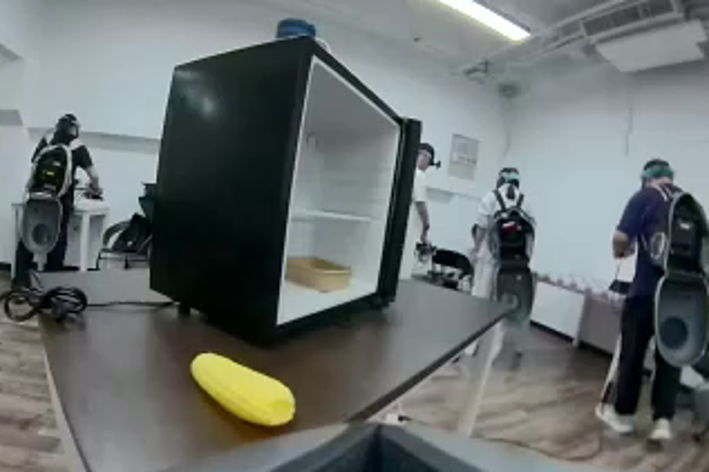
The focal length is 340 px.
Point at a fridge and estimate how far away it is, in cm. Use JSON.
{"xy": [282, 171], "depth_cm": 48.8}
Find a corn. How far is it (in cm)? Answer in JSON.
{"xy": [253, 397], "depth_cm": 33.9}
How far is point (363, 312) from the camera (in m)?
0.84
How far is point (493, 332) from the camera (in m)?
1.17
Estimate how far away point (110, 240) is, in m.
2.96
